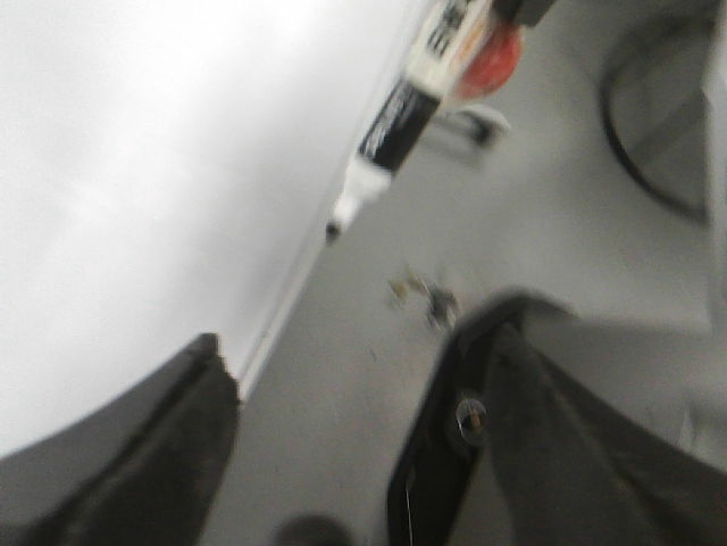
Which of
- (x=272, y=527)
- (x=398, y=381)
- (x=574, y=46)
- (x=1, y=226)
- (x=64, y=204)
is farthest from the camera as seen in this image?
(x=574, y=46)

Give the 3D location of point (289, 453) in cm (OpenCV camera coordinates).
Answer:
(-14.0, 38.0, 103.7)

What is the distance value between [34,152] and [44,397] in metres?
0.129

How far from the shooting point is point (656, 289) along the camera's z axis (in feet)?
3.926

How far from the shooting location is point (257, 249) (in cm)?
39.7

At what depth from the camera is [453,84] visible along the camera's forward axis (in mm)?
152

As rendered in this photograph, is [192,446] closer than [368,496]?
Yes

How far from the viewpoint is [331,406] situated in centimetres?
106.9

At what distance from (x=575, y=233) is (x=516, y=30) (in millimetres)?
1145

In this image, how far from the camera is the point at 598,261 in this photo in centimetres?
120.0

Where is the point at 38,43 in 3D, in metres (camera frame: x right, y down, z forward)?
(-0.152, -0.095, 0.262)

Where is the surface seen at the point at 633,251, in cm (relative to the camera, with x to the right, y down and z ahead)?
(58.1, 0.9, 121.3)

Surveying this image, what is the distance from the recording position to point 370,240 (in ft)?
3.856

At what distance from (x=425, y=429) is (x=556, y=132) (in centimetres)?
72.8

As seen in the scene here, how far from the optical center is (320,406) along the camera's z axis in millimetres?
1067

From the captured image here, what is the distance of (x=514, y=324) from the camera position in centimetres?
105.3

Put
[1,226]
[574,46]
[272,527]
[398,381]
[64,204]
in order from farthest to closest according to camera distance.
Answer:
[574,46]
[398,381]
[272,527]
[64,204]
[1,226]

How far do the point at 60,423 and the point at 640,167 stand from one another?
1.277 m

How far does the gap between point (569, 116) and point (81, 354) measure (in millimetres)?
1227

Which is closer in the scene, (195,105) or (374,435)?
(195,105)

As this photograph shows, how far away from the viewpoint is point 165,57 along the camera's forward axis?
1.024 feet

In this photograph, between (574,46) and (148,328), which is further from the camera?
(574,46)

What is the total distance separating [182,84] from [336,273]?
0.841 meters
